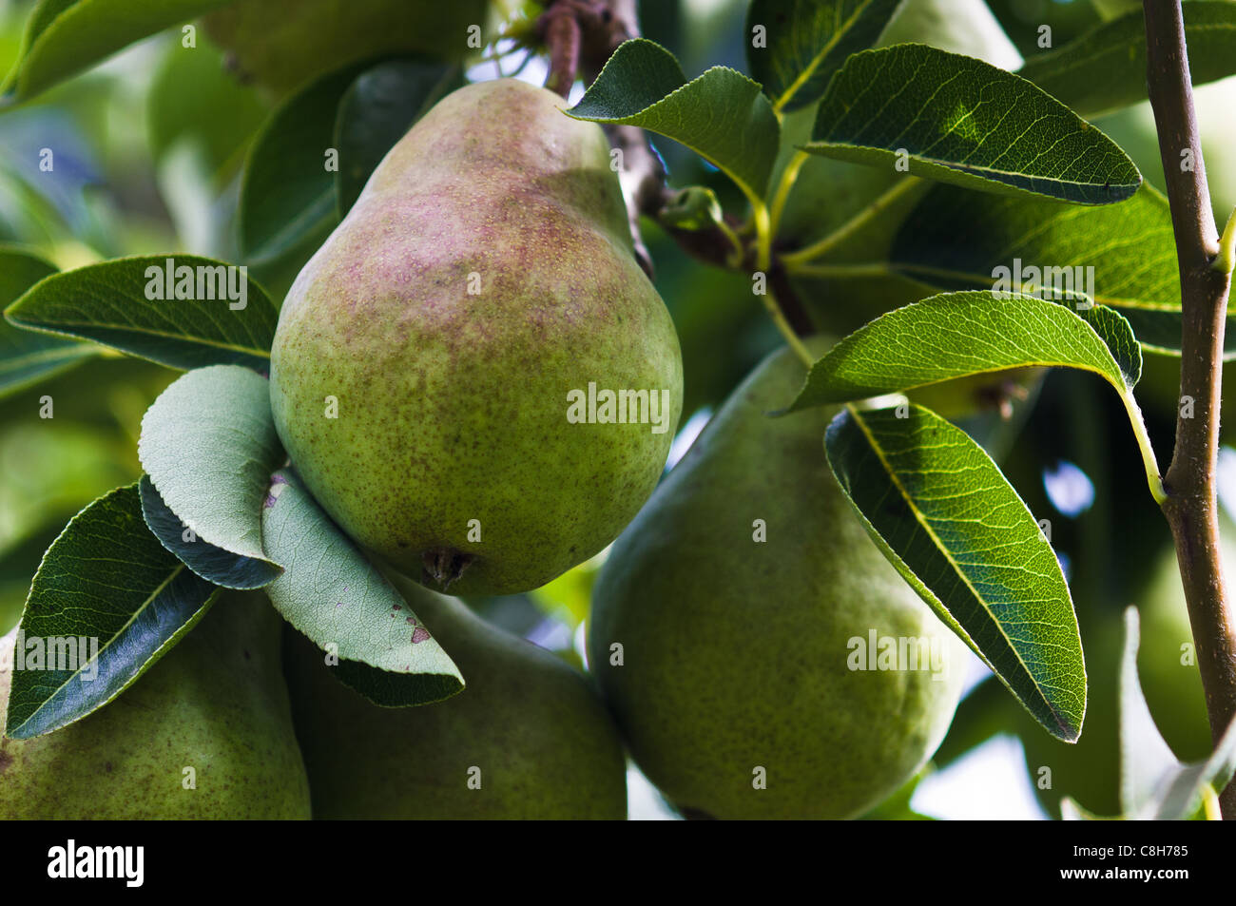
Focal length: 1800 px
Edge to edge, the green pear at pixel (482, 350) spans 73 millimeters.
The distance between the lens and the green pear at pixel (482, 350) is 311 millimeters.
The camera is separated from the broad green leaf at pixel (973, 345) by 335 millimeters.
